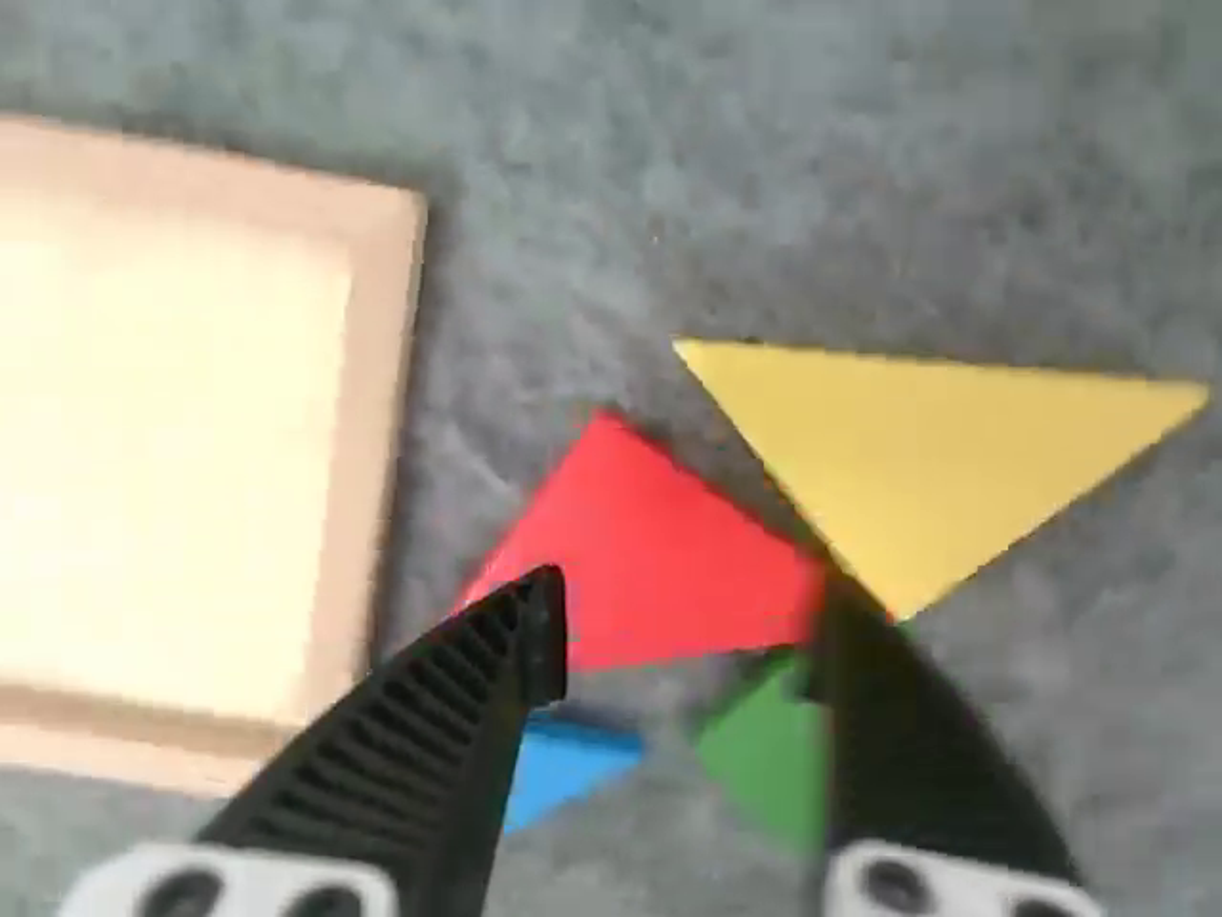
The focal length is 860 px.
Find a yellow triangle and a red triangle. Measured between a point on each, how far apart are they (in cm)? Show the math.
Yellow triangle: at (919, 461), depth ~ 15.0 cm
Red triangle: at (650, 545), depth ~ 16.0 cm
Difference in the image plane ~ 4.9 cm
Depth difference = 16.0 - 15.0 = 1.0 cm
Straight-line distance = sqrt(difference in the image plane**2 + depth difference**2) = sqrt(4.9**2 + 1.0**2) = 5.0 cm
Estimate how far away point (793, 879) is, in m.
0.192
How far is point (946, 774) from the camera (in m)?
0.087
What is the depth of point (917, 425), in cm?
15.1
